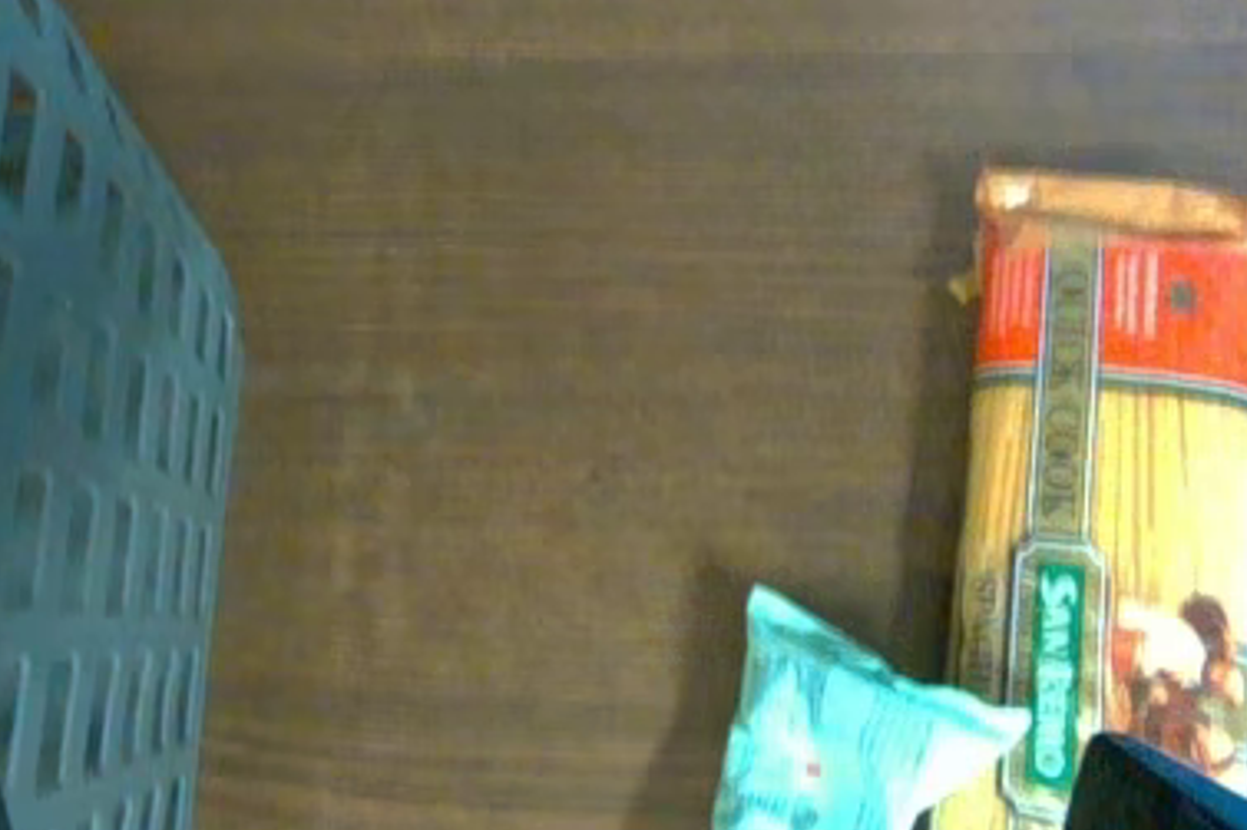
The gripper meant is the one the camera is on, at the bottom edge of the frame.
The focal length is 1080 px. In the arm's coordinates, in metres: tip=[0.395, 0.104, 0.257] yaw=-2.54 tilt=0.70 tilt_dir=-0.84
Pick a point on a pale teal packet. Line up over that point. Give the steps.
Pale teal packet: pixel (855, 745)
Spot straight below the gripper: (625, 712)
Error right in the image ≈ 0.067 m
Error up in the image ≈ -0.007 m
Image right, in the arm's axes = (cos(yaw), sin(yaw)) = (cos(-2.54), sin(-2.54)) = (-0.824, -0.566)
Image up, in the arm's axes = (-sin(yaw), cos(yaw)) = (0.566, -0.824)
Move = error right · image right + error up · image up = 0.067 · (-0.824, -0.566) + (-0.007) · (0.566, -0.824) = (-0.059, -0.032) m
New position = tip + move = (0.395, 0.104) + (-0.059, -0.032) = (0.336, 0.072) m
Length of the move = √((-0.059)² + (-0.032)²) = 0.067 m
Lined up before moving (within 0.02 m)? 0.067 ≥ 0.02, so no
